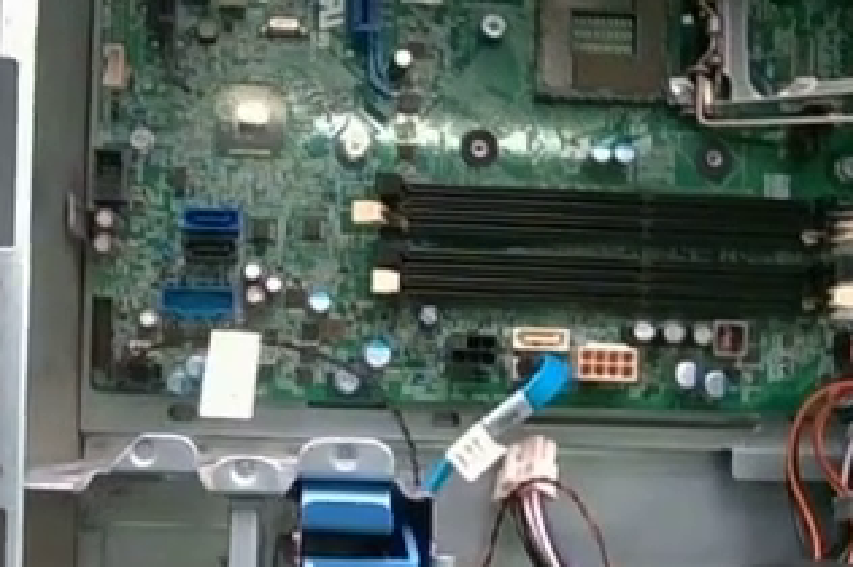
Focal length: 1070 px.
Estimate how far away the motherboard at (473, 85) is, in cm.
33.1
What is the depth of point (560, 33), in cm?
33.9
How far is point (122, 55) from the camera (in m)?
0.331
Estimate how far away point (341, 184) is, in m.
0.338
